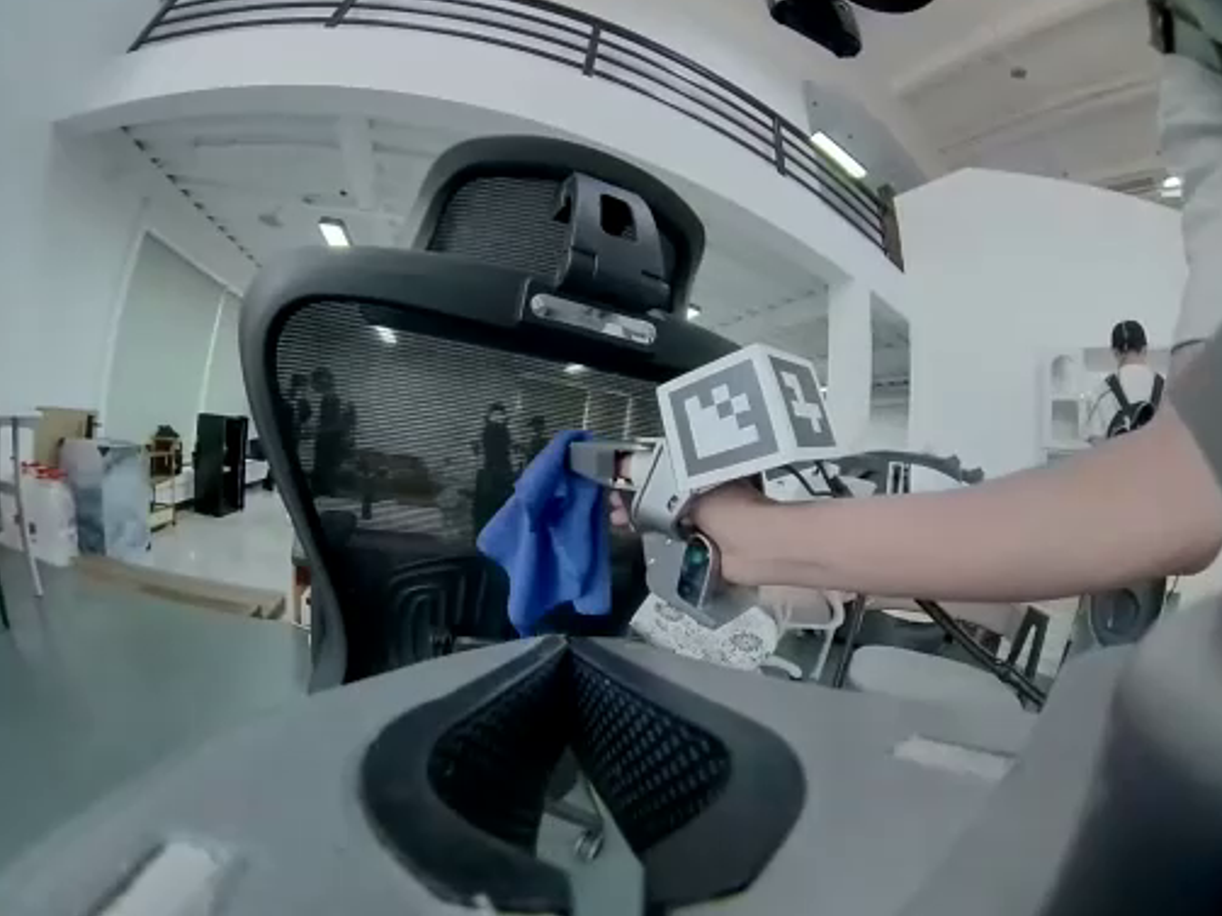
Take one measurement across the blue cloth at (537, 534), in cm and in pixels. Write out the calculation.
Physical size ≈ 12.0 cm
Edges: (477, 545), (606, 522)
Size in the image = √((606 − 477)² + (545 − 522)²) = 131 px
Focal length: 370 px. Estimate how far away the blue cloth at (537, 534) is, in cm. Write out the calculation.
Depth = focal length × physical size ÷ size in the image = 370 × 12.0 ÷ 131 = 33.9 cm
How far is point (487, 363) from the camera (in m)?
0.296
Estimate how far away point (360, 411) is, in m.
0.283
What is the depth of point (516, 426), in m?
0.335
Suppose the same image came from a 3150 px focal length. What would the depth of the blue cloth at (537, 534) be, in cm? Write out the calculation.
Depth = focal length × physical size ÷ size in the image = 3150 × 12.0 ÷ 131 = 288.5 cm
